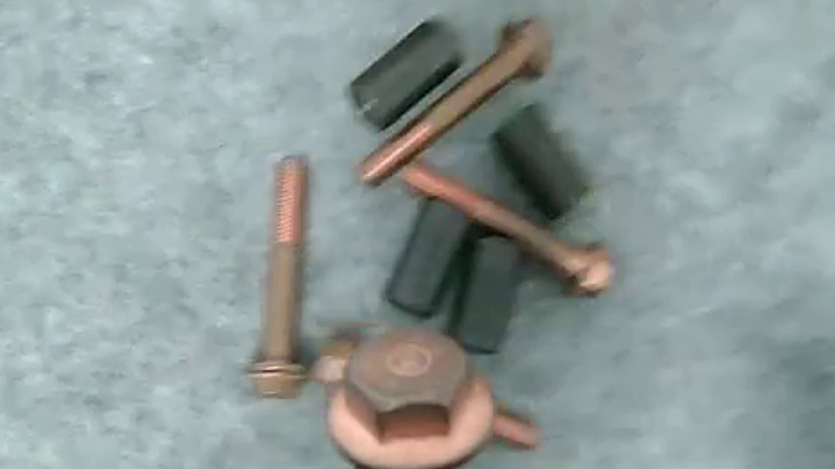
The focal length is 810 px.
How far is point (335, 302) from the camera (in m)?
0.261
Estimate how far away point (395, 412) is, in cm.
9.9
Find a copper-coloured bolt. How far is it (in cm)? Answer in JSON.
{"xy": [522, 54], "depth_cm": 26.3}
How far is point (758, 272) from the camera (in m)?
0.286
